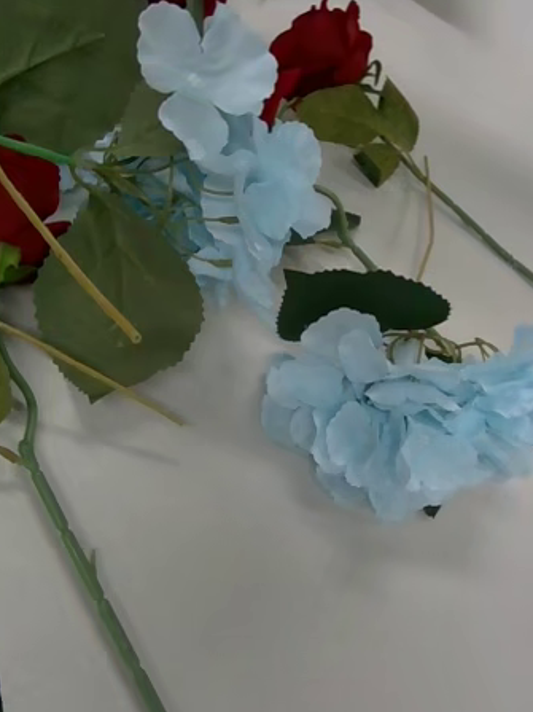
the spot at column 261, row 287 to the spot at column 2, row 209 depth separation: 4.1 centimetres
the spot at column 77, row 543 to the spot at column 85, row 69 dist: 23.3 centimetres
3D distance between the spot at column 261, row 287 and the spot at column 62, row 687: 19.7 centimetres
